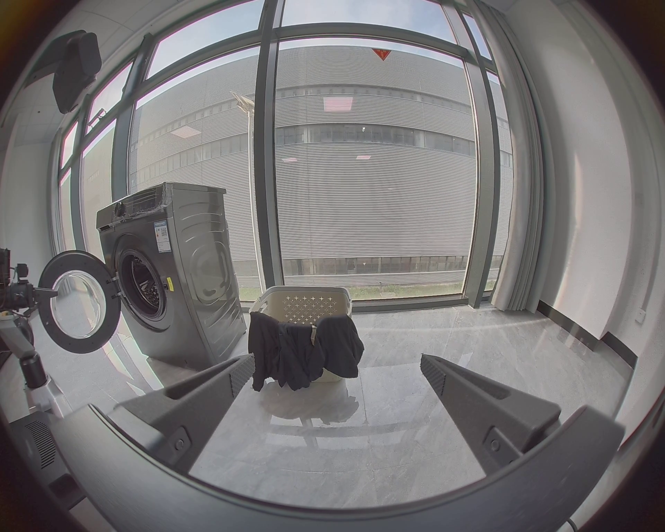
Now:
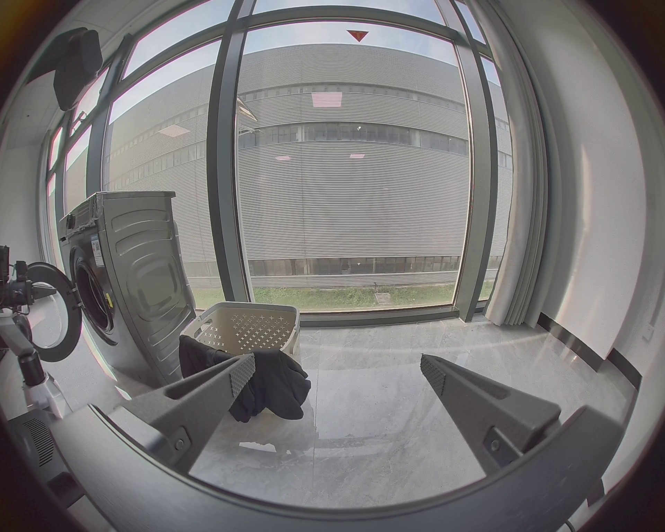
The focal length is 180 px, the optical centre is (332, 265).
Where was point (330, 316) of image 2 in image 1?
[357, 303]
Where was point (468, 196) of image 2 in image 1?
[474, 199]
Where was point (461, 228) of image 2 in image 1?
[469, 226]
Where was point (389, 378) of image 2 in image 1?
[416, 350]
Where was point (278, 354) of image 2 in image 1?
[346, 318]
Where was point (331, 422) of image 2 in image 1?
[375, 384]
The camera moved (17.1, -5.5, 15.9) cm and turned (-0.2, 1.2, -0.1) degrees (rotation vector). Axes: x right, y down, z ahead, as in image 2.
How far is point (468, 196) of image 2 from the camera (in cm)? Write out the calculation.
In image 1: (474, 199)
Lens distortion: too large to triangulate
Depth by eye ≈ 94.0 cm
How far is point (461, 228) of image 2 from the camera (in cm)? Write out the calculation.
In image 1: (469, 226)
Lens distortion: too large to triangulate
Depth by eye ≈ 100.5 cm
